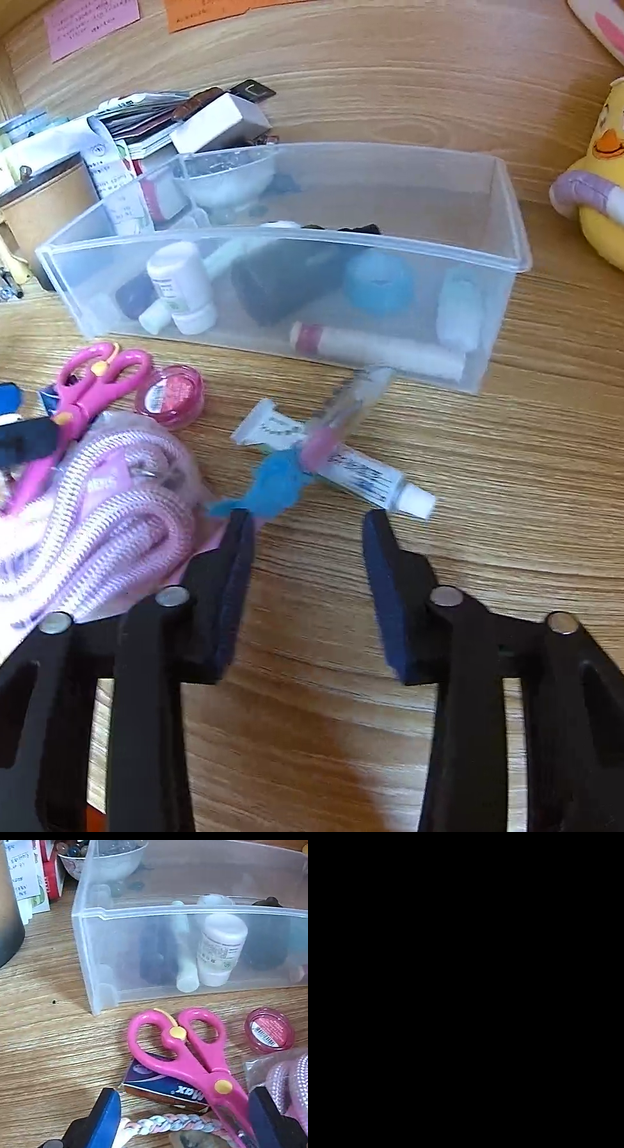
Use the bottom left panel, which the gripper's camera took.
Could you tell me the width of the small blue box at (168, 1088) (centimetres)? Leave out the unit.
1.6
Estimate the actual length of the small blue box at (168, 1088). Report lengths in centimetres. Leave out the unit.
4.7
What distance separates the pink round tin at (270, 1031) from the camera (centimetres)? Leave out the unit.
17.2
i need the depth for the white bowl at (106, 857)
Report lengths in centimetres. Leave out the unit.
23.0
